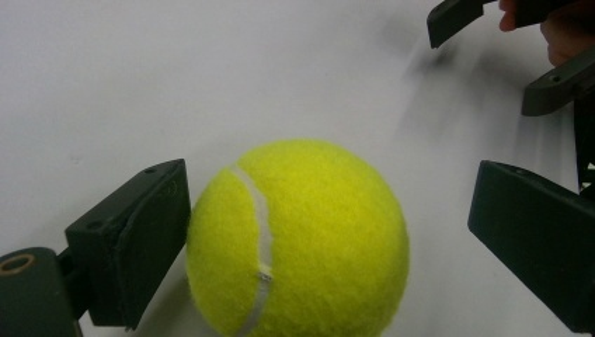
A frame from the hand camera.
**How far is the ball at (298, 243) from me, looking through this camera? (in cm)**
6.9

**What is the direct line distance between the ball at (298, 243) and the spot at (301, 264)? (in cm)**
0.5

**distance camera the spot at (562, 145)
(in cm)**
23.2

**Where along the depth axis is the spot at (194, 197), counting from the camera? (in cm)**
12.9

**Please verify whether the lens is less than 30 centimeters from the spot at (389, 115). Return a boolean.**
True

